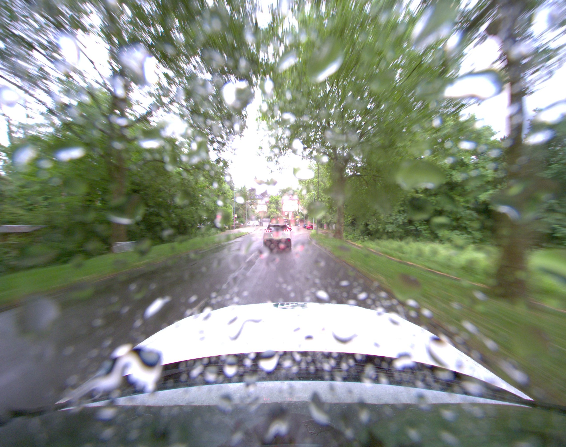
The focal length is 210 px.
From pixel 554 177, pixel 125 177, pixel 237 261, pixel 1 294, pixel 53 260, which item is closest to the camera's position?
pixel 1 294

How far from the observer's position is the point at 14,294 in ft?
14.4

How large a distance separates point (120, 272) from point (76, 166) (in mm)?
10862

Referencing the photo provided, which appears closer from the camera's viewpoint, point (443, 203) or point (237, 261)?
point (237, 261)

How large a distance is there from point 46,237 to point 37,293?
45.9 feet

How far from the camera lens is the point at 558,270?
944 cm

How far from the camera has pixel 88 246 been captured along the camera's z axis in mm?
15246

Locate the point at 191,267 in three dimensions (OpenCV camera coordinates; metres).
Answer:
(-3.45, 1.62, 7.66)

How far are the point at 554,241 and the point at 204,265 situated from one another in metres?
28.1

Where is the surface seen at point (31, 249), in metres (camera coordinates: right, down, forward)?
(-15.52, 1.65, 12.89)

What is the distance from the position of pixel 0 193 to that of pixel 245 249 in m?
34.6

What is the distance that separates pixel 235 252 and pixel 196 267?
12.4ft

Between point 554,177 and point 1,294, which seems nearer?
point 1,294

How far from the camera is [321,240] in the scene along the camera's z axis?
1622cm

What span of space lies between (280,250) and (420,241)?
64.8ft

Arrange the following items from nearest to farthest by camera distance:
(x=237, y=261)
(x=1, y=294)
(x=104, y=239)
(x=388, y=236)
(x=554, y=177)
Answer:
1. (x=1, y=294)
2. (x=237, y=261)
3. (x=104, y=239)
4. (x=554, y=177)
5. (x=388, y=236)

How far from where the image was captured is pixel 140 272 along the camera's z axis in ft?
25.7

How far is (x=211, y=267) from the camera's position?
25.2ft

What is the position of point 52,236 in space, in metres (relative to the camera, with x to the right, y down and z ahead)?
(-15.96, 0.96, 14.45)

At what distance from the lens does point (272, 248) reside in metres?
12.5

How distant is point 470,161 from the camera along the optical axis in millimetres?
22235

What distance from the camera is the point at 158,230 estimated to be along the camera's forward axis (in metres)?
21.0

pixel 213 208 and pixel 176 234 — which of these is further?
pixel 213 208
